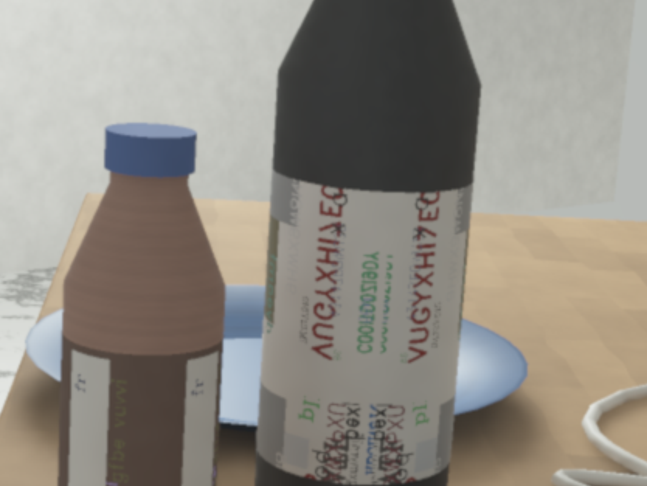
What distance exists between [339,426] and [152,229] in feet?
0.38

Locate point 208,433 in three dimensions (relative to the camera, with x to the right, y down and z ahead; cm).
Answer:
(-3.9, 6.4, 56.4)

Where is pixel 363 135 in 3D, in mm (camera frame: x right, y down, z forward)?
(14, -38, 587)

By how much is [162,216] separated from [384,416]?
122 millimetres

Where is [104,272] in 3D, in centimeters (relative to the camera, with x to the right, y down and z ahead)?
(-7.1, 1.0, 54.3)

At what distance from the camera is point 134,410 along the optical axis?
0.55 metres

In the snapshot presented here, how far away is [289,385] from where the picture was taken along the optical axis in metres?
0.62

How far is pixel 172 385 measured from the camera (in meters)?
0.55

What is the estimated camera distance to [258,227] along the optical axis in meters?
1.24

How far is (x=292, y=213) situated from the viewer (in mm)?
606

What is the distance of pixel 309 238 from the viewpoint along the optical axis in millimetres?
602

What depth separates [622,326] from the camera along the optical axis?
3.353ft

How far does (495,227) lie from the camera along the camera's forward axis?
1.30 meters

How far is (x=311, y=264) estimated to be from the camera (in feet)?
1.98
